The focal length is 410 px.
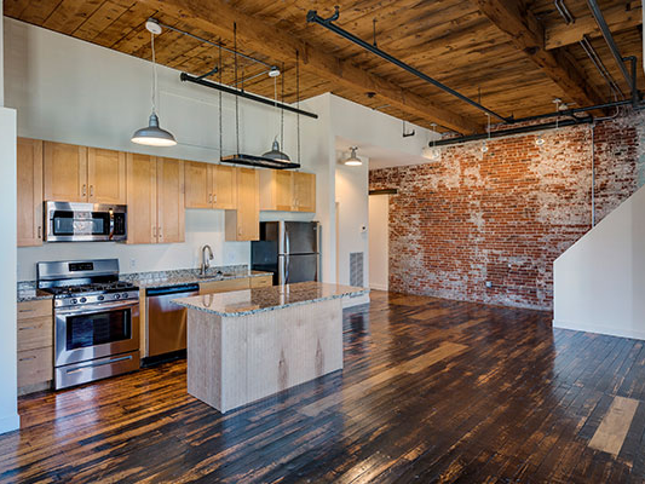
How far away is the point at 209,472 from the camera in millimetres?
2523

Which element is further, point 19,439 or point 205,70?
point 205,70

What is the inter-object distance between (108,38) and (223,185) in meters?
2.08

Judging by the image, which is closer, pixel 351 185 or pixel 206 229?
pixel 206 229

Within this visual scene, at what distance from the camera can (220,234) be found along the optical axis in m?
5.91

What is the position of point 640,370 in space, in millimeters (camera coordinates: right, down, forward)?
(3425, 1387, 4329)

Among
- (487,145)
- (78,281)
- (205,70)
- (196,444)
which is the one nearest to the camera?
(196,444)

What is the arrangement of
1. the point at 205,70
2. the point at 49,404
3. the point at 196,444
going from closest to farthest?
the point at 196,444 < the point at 49,404 < the point at 205,70

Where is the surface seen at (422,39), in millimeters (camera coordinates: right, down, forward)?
(1147, -2313, 4626)

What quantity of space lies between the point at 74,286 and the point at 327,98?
4.42 m

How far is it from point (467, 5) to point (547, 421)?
3790mm

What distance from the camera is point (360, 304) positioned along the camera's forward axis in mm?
7920

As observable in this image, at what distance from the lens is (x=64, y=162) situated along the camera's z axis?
4157 millimetres

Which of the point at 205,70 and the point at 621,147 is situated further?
the point at 621,147

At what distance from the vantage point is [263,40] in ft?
14.0

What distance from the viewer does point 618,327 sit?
18.8 ft

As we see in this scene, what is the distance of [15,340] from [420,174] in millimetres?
7949

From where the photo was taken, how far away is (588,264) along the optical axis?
19.7ft

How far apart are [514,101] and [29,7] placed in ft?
21.9

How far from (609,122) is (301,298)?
6.41 m

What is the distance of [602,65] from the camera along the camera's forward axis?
530 centimetres

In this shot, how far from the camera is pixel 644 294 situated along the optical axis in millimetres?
5550

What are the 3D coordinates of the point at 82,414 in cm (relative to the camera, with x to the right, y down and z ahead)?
(-196, 141, 336)
